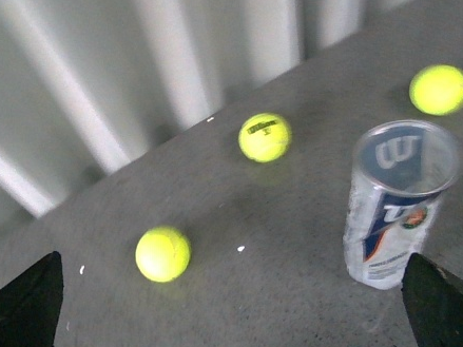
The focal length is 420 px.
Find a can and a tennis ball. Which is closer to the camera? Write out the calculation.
Can: pixel (406, 159), depth ~ 34.8 cm
Tennis ball: pixel (441, 87), depth ~ 53.5 cm
Compare the depths: 34.8 < 53.5
Closer to the camera: can
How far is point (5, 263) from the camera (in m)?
0.633
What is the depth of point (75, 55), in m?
0.505
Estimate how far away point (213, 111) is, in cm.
69.0
